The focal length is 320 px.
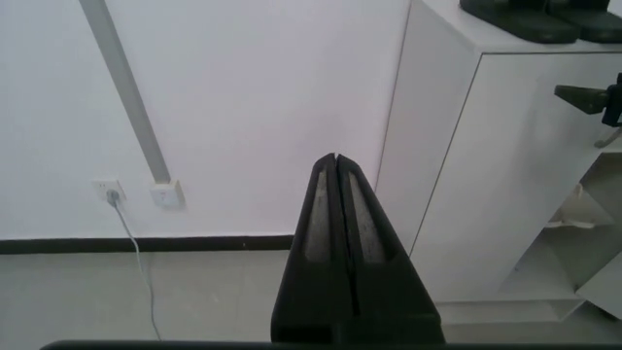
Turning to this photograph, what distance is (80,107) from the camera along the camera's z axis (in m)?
0.56

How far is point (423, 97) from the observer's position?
1.413ft

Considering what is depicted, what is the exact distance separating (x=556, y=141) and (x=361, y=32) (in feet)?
1.03

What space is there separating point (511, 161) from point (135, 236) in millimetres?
799

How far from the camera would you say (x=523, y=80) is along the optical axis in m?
0.32

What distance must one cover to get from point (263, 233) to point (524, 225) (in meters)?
0.55

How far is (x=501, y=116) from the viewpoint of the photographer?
0.34 m

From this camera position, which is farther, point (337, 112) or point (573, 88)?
point (337, 112)

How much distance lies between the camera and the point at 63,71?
1.692 ft

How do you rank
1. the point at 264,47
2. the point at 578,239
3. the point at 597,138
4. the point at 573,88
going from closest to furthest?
the point at 573,88 → the point at 597,138 → the point at 264,47 → the point at 578,239

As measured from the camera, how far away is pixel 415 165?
1.541 feet

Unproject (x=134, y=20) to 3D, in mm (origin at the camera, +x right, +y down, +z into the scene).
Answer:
(-261, -241, 475)

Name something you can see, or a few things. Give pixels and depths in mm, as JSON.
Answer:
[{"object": "cabinet", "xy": [457, 146], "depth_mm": 366}]

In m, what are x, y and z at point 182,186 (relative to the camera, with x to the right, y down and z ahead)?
(-0.269, 0.014, 0.682)

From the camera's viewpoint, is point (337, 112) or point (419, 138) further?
point (337, 112)

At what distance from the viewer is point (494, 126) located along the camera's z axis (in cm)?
35.3

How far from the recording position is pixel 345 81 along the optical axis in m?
0.55

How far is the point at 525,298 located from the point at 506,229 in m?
0.30
